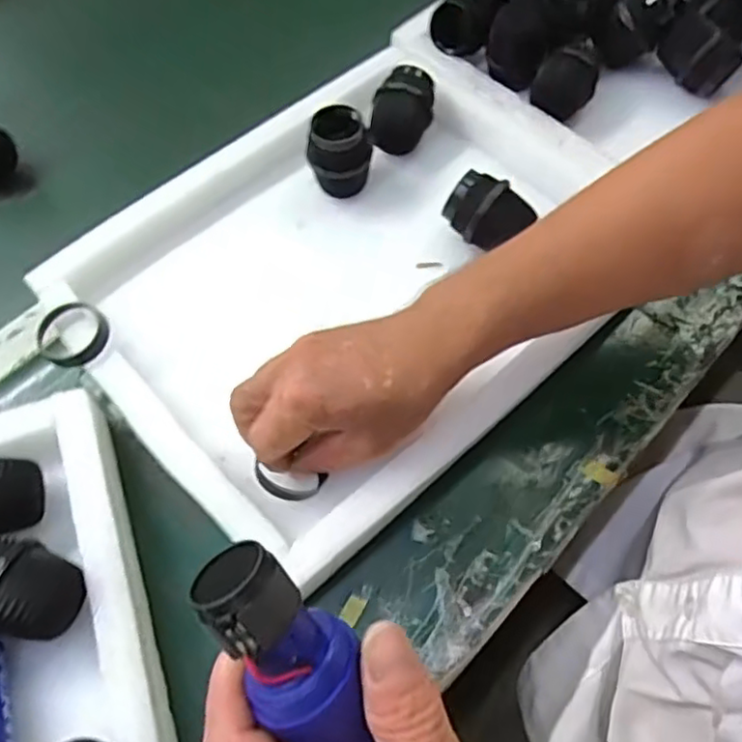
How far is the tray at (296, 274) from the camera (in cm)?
45.6
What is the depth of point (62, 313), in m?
0.415
